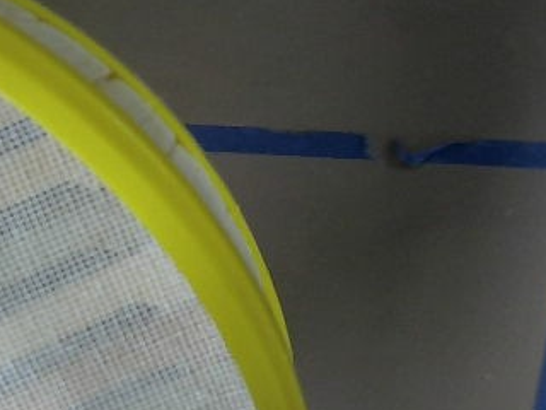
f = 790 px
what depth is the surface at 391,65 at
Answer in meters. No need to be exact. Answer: 0.28
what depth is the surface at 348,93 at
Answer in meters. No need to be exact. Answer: 0.28
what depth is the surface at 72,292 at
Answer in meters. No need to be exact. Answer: 0.16
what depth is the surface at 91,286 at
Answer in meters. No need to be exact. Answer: 0.16
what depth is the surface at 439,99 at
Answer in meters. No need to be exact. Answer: 0.28
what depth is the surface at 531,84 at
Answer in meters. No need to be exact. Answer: 0.28
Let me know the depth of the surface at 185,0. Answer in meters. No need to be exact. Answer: 0.27
